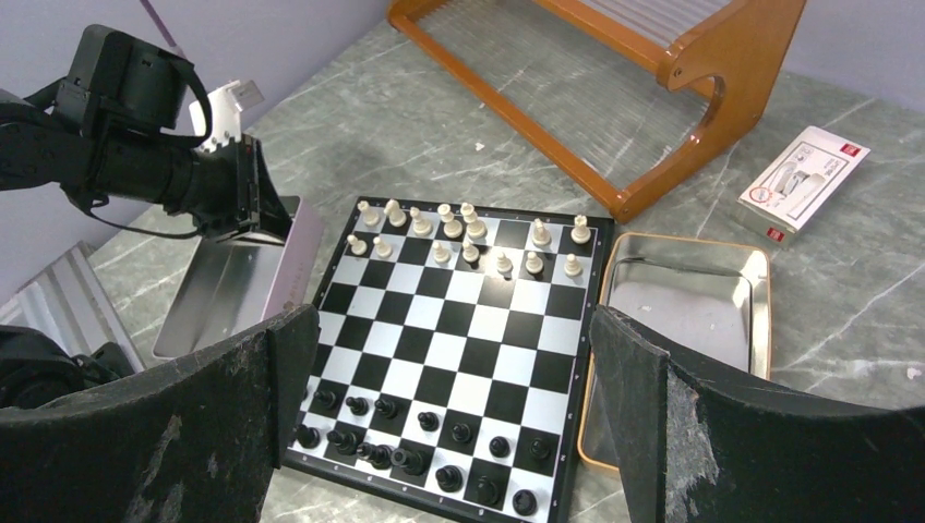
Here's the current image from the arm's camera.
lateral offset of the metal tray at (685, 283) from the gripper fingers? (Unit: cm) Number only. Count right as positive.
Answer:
19.3
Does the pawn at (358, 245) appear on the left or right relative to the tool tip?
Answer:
left
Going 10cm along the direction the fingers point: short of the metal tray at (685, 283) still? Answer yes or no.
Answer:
yes
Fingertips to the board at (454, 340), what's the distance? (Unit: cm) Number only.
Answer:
28.1
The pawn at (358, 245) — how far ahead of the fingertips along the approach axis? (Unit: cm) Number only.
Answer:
24.8
